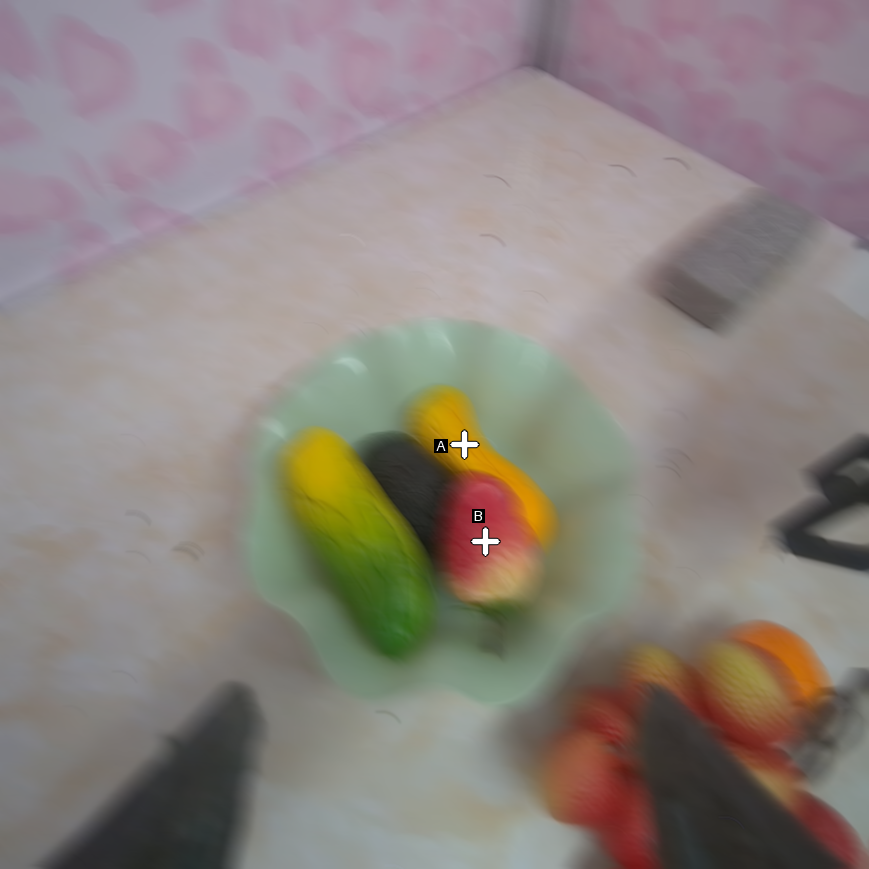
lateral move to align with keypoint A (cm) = right by 1.7
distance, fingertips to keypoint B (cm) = 15.6
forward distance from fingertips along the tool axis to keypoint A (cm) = 21.2
